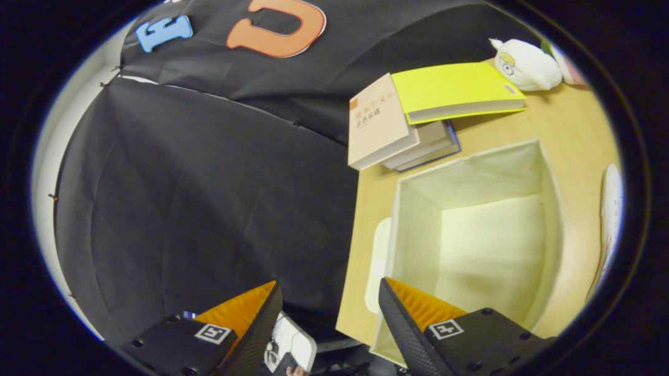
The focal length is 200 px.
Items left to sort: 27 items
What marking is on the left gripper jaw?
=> It has a small white square outline with a symbol inside on its black body.
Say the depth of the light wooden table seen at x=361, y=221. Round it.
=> Approx. 52 cm
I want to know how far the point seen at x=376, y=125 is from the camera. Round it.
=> Approx. 41 cm
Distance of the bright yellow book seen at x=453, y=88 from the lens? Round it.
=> Approx. 29 cm
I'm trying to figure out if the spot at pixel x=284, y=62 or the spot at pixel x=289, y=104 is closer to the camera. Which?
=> The spot at pixel x=284, y=62
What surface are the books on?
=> A light wooden table.
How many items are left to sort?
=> There are 27 items left to sort.
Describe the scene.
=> A two-jawed gripper with orange inner pads hovers over a table holding a stack of books, an empty cream-coloured fabric bin and a white soft-looking item. Black cloth covers the area to the left, with large colourful letters at the top.
